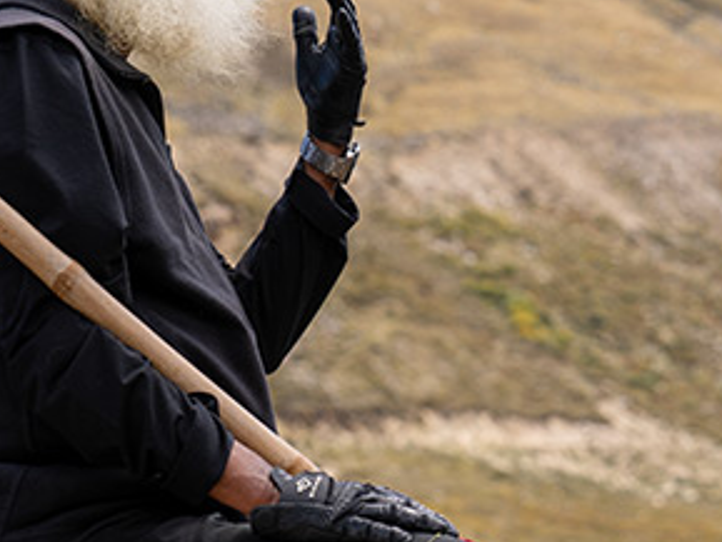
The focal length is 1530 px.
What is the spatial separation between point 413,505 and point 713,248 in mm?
32829

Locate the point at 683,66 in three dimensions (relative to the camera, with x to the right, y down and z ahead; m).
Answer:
(10.09, -6.47, 47.30)

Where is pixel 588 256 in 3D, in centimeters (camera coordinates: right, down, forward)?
(499, -33, 3341)

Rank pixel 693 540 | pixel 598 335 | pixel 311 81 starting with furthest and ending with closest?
1. pixel 598 335
2. pixel 693 540
3. pixel 311 81

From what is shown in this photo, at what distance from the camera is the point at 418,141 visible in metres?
36.3

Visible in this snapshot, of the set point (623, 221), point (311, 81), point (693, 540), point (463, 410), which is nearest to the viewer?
point (311, 81)

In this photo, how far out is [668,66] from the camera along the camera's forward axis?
4683 centimetres

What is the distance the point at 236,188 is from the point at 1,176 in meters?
25.5

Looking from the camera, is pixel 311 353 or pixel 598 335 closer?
pixel 311 353

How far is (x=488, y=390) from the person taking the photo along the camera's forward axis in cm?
2508

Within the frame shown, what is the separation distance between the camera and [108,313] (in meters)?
3.96

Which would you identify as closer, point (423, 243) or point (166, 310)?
point (166, 310)

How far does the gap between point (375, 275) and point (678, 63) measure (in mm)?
22331

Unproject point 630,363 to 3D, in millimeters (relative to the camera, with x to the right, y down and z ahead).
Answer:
(5079, 1751, 28570)

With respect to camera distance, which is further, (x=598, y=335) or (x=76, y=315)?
(x=598, y=335)

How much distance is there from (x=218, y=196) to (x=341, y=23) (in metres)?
23.7

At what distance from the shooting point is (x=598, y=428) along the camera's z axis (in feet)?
83.5

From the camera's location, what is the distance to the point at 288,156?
3236cm

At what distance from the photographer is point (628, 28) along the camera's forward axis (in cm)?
5016

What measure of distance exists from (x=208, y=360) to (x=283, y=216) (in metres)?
0.84

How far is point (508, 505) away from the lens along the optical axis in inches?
787

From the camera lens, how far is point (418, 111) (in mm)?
38720

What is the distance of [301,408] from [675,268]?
14.4 metres
